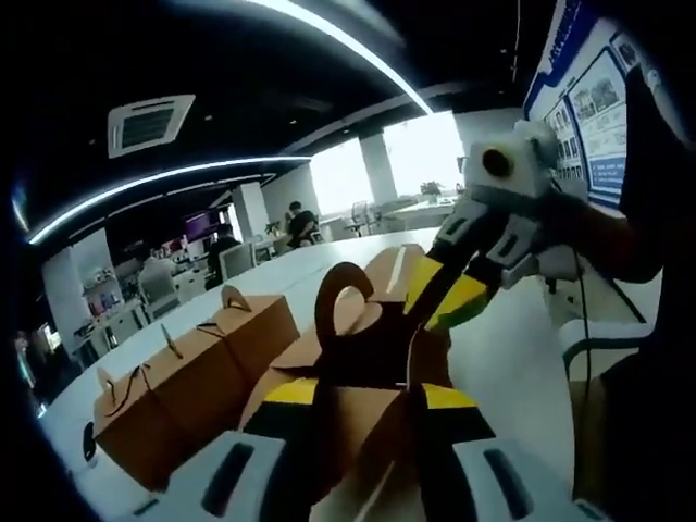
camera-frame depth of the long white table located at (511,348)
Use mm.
201 millimetres
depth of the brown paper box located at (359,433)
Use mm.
84 millimetres
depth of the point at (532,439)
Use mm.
101 millimetres
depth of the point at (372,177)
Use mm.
4587 millimetres
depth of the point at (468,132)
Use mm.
3376 millimetres
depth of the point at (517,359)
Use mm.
184 millimetres
